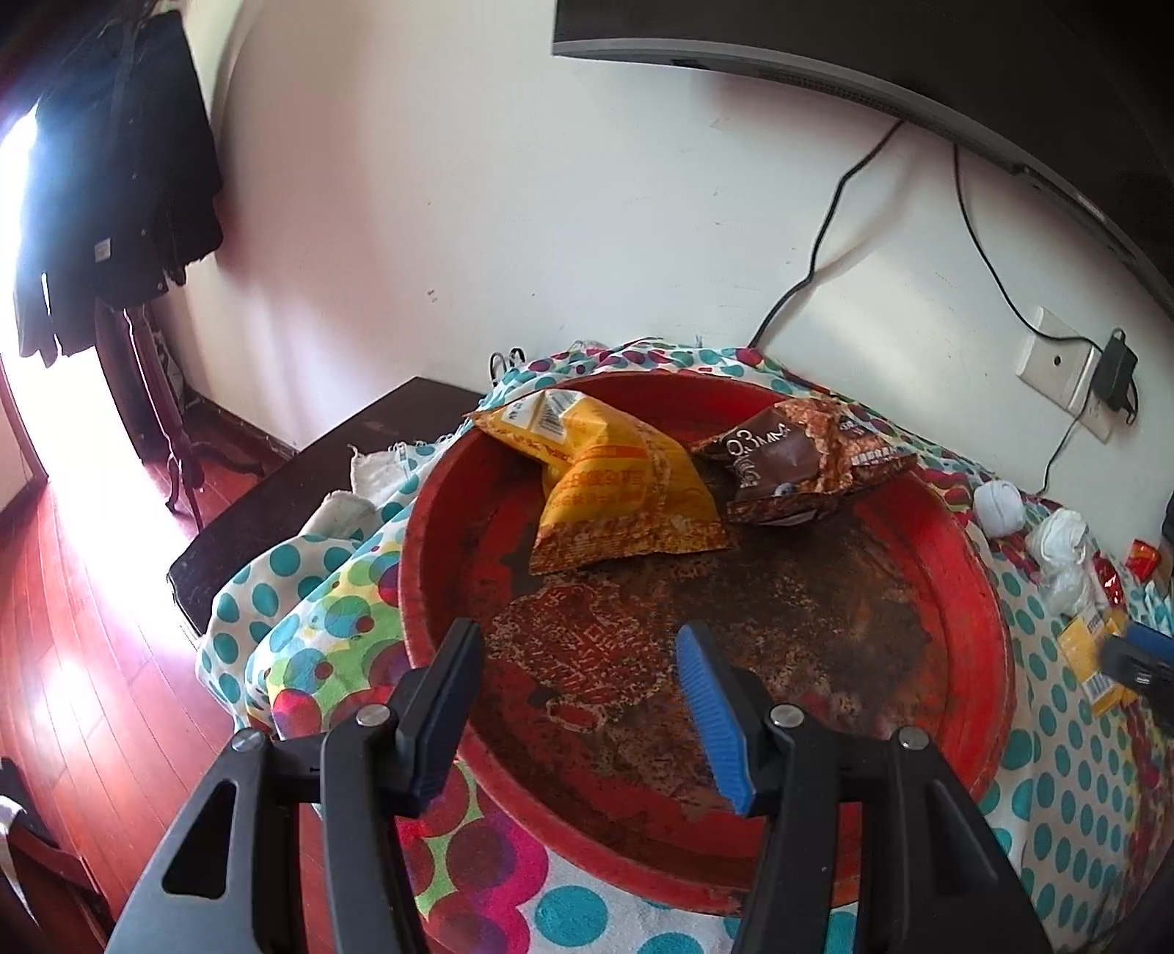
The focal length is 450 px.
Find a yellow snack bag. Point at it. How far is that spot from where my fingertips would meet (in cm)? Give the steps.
Where the fingertips would meet: pixel (578, 623), depth: about 13.1 cm
Yellow snack bag: pixel (625, 492), depth: about 20.0 cm
Forward = object depth - fingertip depth = 20.0 - 13.1 = 6.9 cm
Right of the fingertips: about 2.1 cm
Down from the fingertips: about -4.1 cm
Distance = sqrt(forward^2 + right^2 + down^2) = sqrt(6.9^2 + 2.1^2 + (-4.1)^2) = 8.3 cm
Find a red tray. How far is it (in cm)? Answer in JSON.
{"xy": [621, 796], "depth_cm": 14.0}
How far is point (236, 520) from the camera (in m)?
0.413
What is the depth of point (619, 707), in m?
0.169
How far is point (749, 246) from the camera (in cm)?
37.2
